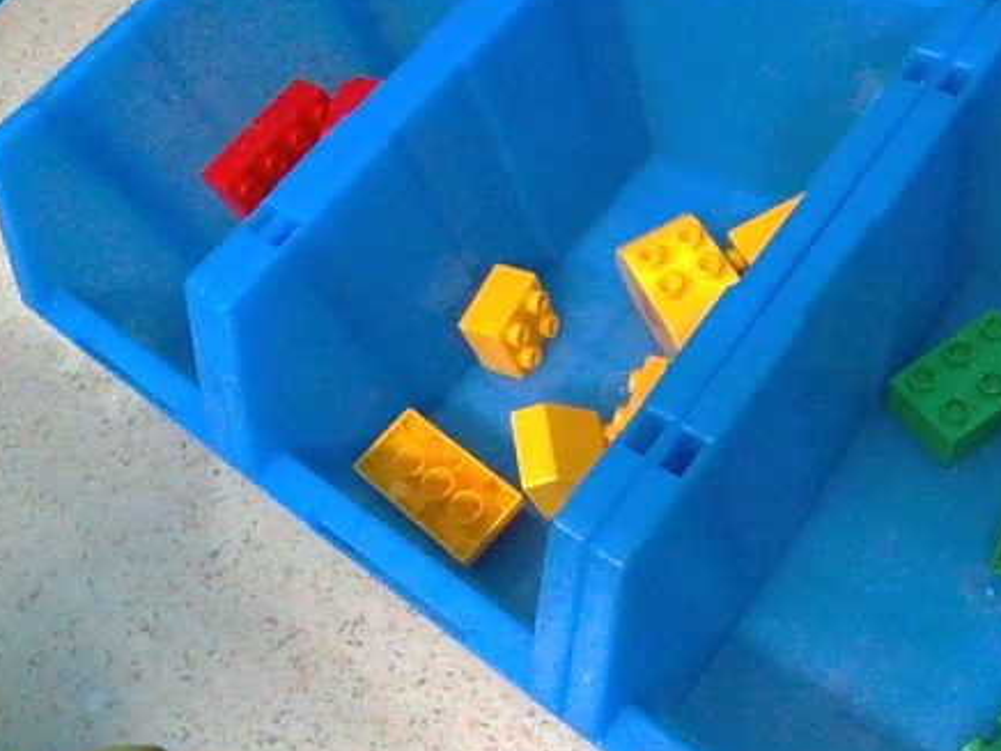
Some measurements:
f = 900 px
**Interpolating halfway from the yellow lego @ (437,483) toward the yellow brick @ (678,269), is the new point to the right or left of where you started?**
right

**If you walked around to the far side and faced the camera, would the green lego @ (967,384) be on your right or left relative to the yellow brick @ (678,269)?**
left

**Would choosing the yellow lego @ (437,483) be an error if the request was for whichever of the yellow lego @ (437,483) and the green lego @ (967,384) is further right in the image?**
yes

